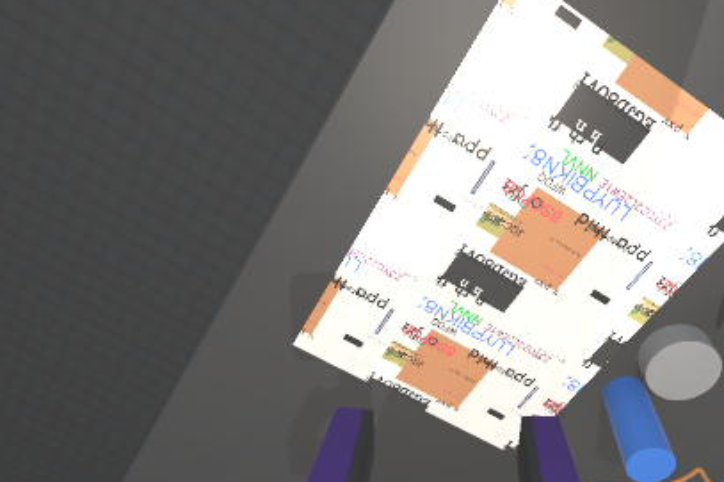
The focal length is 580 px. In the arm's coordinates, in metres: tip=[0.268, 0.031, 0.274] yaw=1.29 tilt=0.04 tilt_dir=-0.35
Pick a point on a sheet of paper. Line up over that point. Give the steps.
Sheet of paper: at (534, 223)
Going straight down, the gripper lands at: (458, 156)
Error right in the image ≈ 0.053 m
Error up in the image ≈ -0.043 m
Image right, in the arm's axes = (cos(yaw), sin(yaw)) = (cos(1.29), sin(1.29)) = (0.277, 0.961)
Image up, in the arm's axes = (-sin(yaw), cos(yaw)) = (-0.961, 0.277)
Move = error right × image right + error up × image up = 0.053 × (0.277, 0.961) + (-0.043) × (-0.961, 0.277) = (0.056, 0.039) m
Target = tip + move = (0.268, 0.031) + (0.056, 0.039) = (0.324, 0.070) m
Length of the move = √(0.056² + 0.039²) = 0.068 m
Lined up before the move (within 0.02 m)? 0.068 ≥ 0.02, so no
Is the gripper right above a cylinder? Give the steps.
Cylinder: at (678, 361)
Going straight down, the gripper lands at: (458, 156)
Error right in the image ≈ 0.163 m
Error up in the image ≈ -0.135 m
Image right, in the arm's axes = (cos(yaw), sin(yaw)) = (cos(1.29), sin(1.29)) = (0.277, 0.961)
Image up, in the arm's axes = (-sin(yaw), cos(yaw)) = (-0.961, 0.277)
Move = error right × image right + error up × image up = 0.163 × (0.277, 0.961) + (-0.135) × (-0.961, 0.277) = (0.175, 0.119) m
Target = tip + move = (0.268, 0.031) + (0.175, 0.119) = (0.443, 0.150) m
Length of the move = √(0.175² + 0.119²) = 0.212 m
Lined up (within 0.02 m)? 0.212 ≥ 0.02, so no
